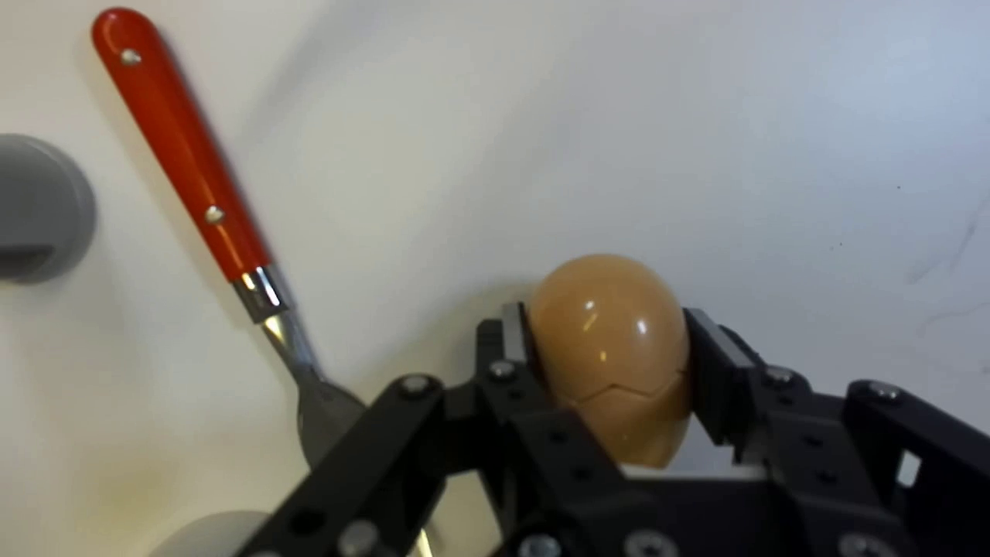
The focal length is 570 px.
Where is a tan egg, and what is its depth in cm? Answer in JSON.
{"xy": [606, 318], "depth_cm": 14.2}
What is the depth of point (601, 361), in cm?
14.0
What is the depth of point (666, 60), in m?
0.175
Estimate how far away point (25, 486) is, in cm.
19.1
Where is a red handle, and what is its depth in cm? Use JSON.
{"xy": [128, 43], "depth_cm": 16.6}
